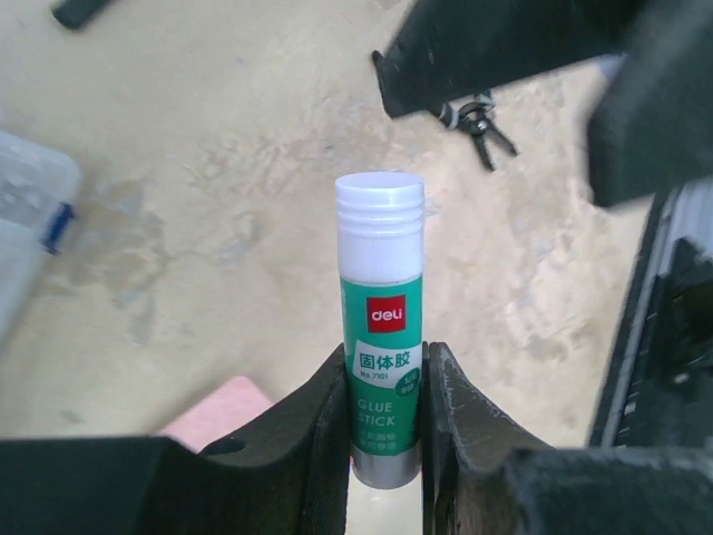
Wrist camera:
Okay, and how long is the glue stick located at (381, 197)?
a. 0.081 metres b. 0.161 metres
a
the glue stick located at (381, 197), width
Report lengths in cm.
1.8 centimetres
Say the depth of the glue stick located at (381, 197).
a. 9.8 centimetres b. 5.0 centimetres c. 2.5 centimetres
a
